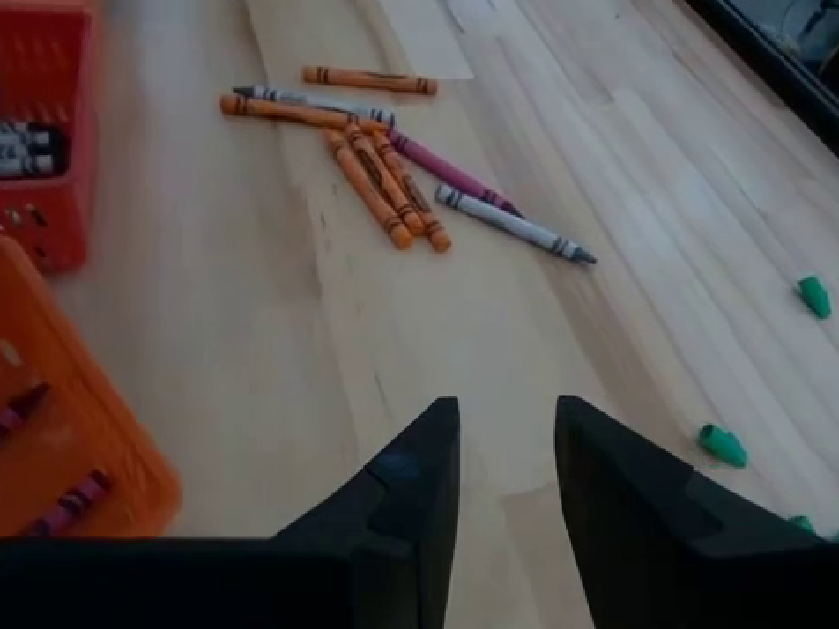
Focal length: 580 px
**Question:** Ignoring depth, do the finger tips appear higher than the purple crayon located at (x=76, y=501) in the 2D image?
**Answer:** yes

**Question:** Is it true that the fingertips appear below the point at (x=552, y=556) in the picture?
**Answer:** no

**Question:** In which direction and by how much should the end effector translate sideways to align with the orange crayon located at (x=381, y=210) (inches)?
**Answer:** 1.8 in to the left

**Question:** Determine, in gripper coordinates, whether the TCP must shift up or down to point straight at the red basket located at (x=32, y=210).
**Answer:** up

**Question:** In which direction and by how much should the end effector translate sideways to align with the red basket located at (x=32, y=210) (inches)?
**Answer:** 6.4 in to the left

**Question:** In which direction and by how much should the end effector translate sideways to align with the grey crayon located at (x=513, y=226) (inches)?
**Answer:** 0.9 in to the right

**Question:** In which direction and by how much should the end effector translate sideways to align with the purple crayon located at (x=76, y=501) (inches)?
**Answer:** 5.2 in to the left

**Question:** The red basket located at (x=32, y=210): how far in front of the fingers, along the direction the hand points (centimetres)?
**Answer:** 11.0 cm

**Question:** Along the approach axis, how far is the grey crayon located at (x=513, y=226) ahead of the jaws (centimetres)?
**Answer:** 20.3 cm

